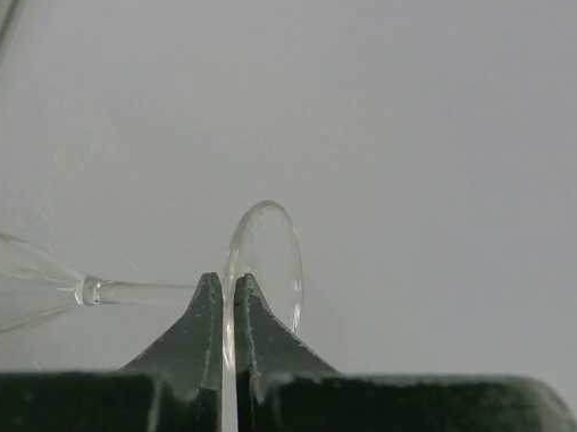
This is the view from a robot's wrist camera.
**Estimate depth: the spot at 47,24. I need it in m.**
approximately 0.553 m

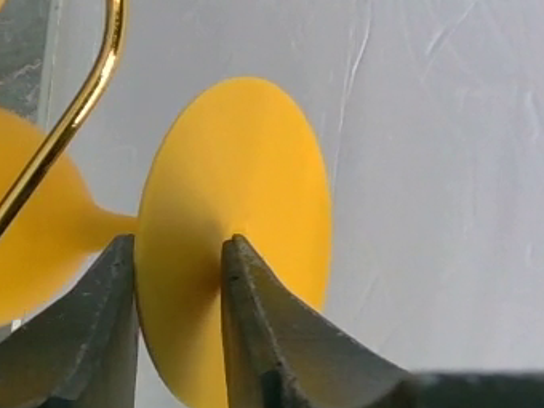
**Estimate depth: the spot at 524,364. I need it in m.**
approximately 0.374 m

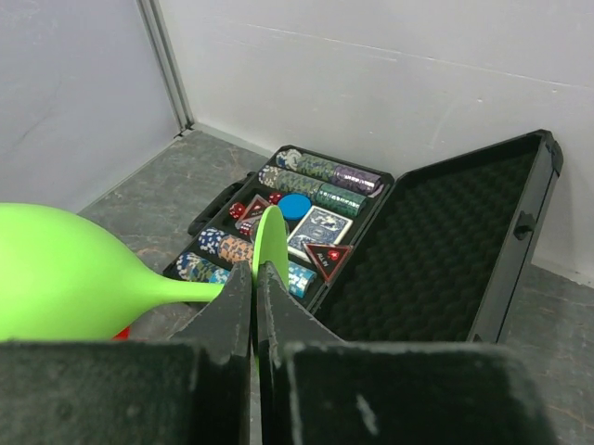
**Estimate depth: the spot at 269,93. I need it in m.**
approximately 0.717 m

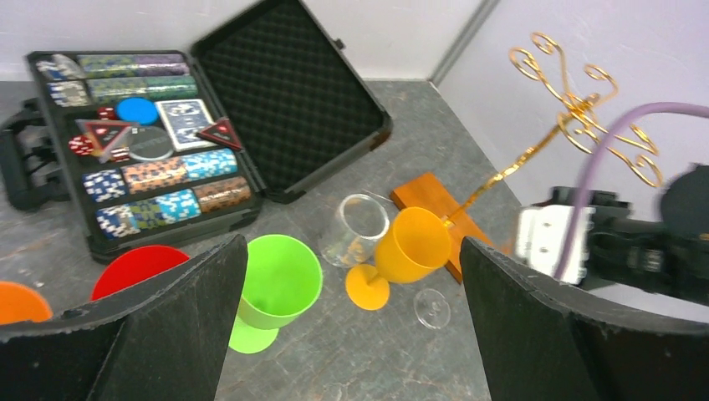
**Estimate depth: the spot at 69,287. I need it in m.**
approximately 0.406 m

